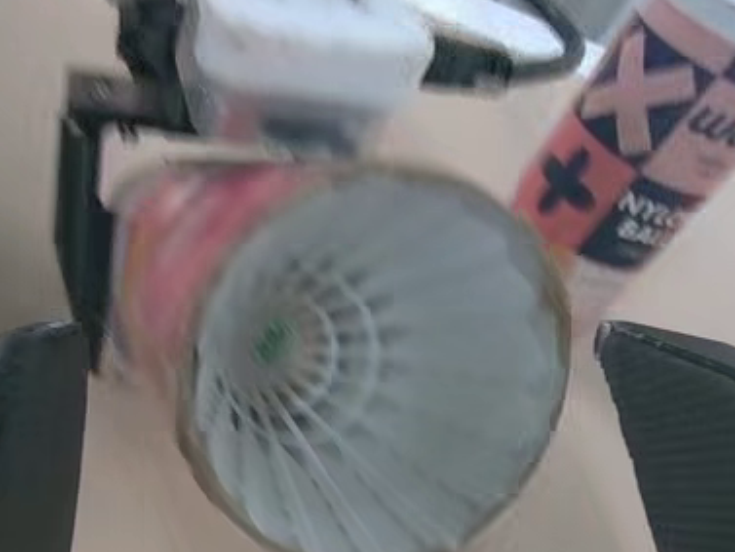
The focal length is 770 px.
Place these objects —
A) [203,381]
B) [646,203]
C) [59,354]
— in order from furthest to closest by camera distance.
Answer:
[646,203], [203,381], [59,354]

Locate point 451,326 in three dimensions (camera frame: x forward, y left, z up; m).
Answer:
(0.144, -0.015, -0.009)

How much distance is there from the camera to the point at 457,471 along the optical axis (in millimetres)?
141

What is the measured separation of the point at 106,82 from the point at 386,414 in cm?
12.1

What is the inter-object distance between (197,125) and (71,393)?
0.276ft

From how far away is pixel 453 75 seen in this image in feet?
0.581

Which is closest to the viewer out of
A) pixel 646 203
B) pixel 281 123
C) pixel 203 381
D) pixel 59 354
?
pixel 59 354

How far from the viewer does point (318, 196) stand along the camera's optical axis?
119mm

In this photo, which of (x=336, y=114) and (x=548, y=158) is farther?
(x=548, y=158)

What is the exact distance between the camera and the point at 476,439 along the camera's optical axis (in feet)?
0.466

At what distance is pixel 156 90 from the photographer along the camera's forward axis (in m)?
0.195

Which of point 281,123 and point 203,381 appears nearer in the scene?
point 203,381

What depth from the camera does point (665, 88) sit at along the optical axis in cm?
29.2

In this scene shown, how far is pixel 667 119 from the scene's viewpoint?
0.966 feet

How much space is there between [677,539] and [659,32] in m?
0.243

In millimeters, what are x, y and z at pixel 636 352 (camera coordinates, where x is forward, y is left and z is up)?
(100, -33, -9)

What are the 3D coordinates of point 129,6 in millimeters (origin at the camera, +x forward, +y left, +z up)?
(188, 60, 68)

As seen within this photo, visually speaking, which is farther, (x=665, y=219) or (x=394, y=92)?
(x=665, y=219)

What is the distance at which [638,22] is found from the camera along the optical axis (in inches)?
11.76

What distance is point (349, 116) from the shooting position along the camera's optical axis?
157 millimetres

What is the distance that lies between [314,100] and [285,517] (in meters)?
0.078

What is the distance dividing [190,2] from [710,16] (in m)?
0.221
